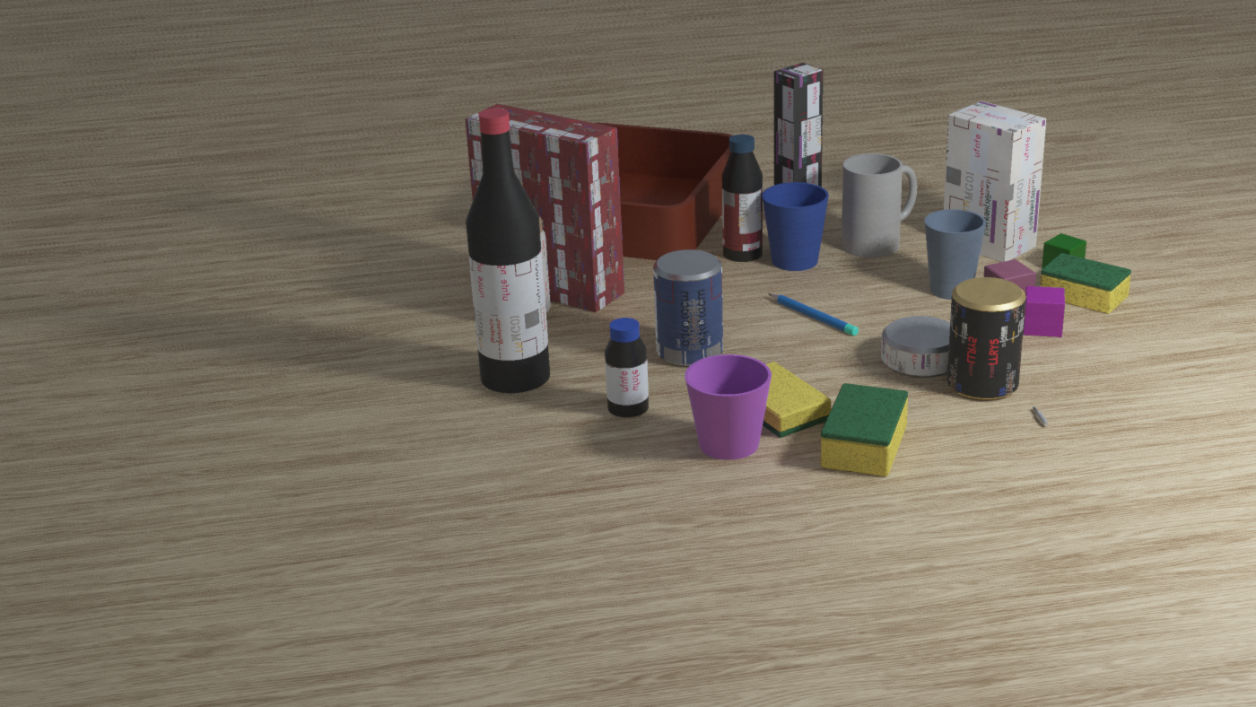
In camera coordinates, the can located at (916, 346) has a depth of 1.76m.
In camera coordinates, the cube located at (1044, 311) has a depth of 1.83m.
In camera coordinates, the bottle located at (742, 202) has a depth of 2.01m.
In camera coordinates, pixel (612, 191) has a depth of 1.90m.
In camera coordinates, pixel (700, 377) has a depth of 1.66m.
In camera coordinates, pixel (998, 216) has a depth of 1.99m.
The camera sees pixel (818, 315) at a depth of 1.89m.
